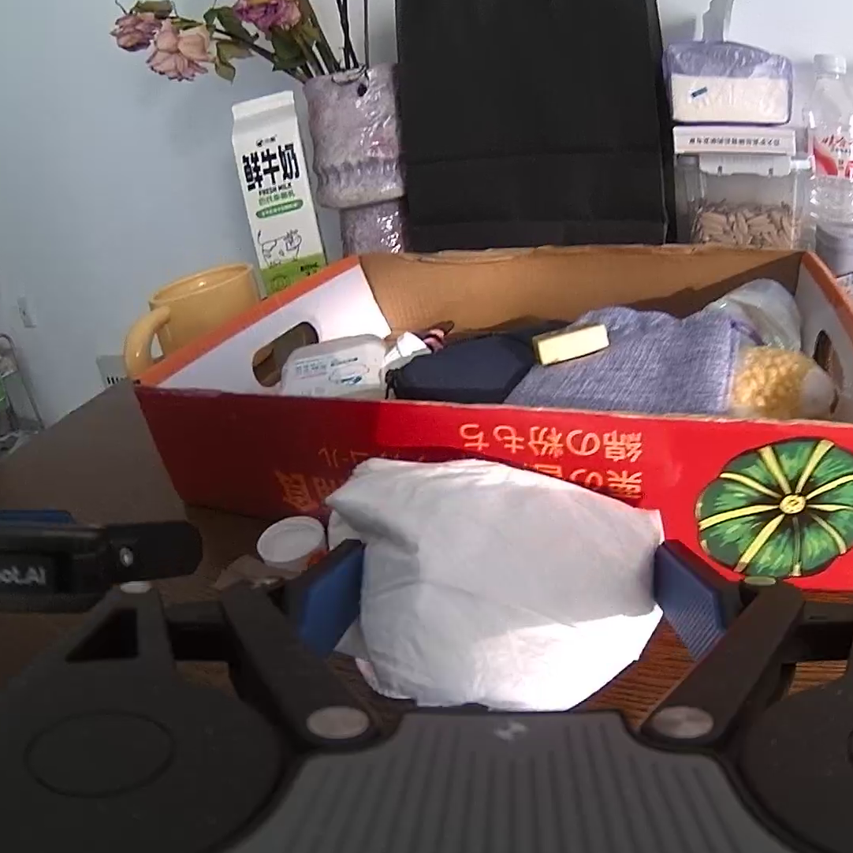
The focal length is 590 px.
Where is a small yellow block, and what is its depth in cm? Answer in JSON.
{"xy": [569, 342], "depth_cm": 25.7}
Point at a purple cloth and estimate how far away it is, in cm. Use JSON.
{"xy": [638, 364], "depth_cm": 23.3}
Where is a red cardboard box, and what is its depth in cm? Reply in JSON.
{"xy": [552, 459], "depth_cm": 18.5}
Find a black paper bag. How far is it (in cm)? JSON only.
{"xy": [532, 104], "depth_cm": 47.4}
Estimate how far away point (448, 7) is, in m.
0.458
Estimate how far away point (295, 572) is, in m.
0.212
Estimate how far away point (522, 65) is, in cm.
46.1
